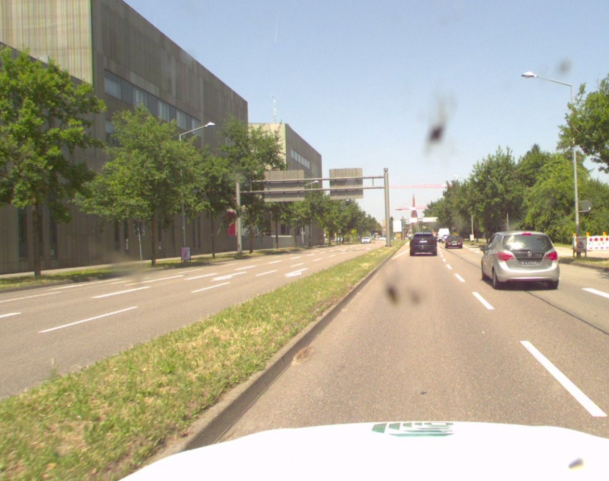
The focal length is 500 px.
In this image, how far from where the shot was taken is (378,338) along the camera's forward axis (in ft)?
23.7

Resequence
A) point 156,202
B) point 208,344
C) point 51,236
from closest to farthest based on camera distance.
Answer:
point 208,344 < point 156,202 < point 51,236

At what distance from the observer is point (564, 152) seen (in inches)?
2696

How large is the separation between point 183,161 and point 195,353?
29210 millimetres

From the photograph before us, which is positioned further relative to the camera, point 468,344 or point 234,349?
point 468,344

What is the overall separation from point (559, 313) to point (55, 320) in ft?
32.7

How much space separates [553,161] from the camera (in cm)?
6087

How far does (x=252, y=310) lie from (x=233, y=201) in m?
37.6

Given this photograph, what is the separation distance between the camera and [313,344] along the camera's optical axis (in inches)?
280

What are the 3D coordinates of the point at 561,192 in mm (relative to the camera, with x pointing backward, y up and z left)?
(-57746, 5893, -32262)

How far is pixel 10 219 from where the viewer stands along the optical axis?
33929 mm

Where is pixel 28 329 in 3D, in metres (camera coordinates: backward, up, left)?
(-10.50, -1.59, 4.85)

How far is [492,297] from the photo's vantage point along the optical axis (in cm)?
1126

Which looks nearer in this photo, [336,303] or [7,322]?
[336,303]

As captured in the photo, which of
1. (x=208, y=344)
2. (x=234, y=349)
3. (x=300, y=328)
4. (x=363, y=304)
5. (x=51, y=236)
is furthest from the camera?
(x=51, y=236)

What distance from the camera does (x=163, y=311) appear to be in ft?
37.6

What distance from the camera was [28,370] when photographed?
6.74 meters

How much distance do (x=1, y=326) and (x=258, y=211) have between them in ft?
154

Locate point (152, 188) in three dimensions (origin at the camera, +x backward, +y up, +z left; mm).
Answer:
(-34095, 3222, 8996)

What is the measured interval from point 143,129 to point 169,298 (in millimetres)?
22033

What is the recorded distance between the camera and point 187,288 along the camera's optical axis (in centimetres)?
1722

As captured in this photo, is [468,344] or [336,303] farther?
[336,303]

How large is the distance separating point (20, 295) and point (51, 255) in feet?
60.5
